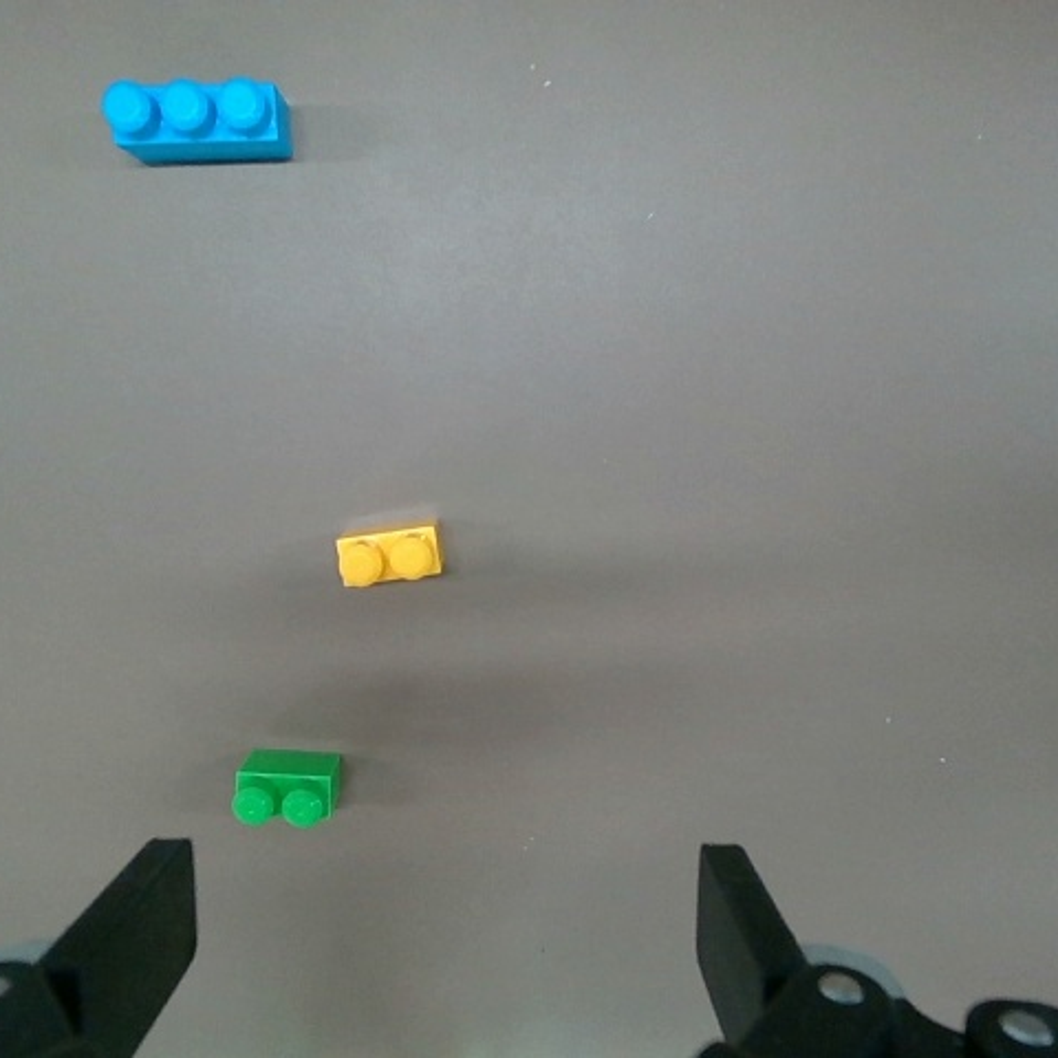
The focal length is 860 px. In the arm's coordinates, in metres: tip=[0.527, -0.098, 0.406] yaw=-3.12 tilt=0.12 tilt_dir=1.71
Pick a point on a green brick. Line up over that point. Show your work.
Green brick: pixel (294, 783)
Spot straight below the gripper: (480, 502)
Error right in the image ≈ -0.126 m
Error up in the image ≈ -0.177 m
Image right, in the arm's axes = (cos(yaw), sin(yaw)) = (cos(-3.12), sin(-3.12)) = (-1.000, -0.022)
Image up, in the arm's axes = (-sin(yaw), cos(yaw)) = (0.022, -1.000)
Move = error right × image right + error up × image up = -0.126 × (-1.000, -0.022) + (-0.177) × (0.022, -1.000) = (0.122, 0.180) m
New position = tip + move = (0.527, -0.098) + (0.122, 0.180) = (0.649, 0.082) m
Length of the move = √(0.122² + 0.180²) = 0.217 m
Lined up already (within 0.02 m)? 0.217 ≥ 0.02, so no
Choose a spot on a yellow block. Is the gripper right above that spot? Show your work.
Yellow block: pixel (406, 552)
Spot straight below the gripper: (480, 502)
Error right in the image ≈ -0.046 m
Error up in the image ≈ -0.023 m
Image right, in the arm's axes = (cos(yaw), sin(yaw)) = (cos(-3.12), sin(-3.12)) = (-1.000, -0.022)
Image up, in the arm's axes = (-sin(yaw), cos(yaw)) = (0.022, -1.000)
Move = error right × image right + error up × image up = -0.046 × (-1.000, -0.022) + (-0.023) × (0.022, -1.000) = (0.045, 0.024) m
New position = tip + move = (0.527, -0.098) + (0.045, 0.024) = (0.572, -0.074) m
Length of the move = √(0.045² + 0.024²) = 0.051 m
Lined up (within 0.02 m)? 0.051 ≥ 0.02, so no
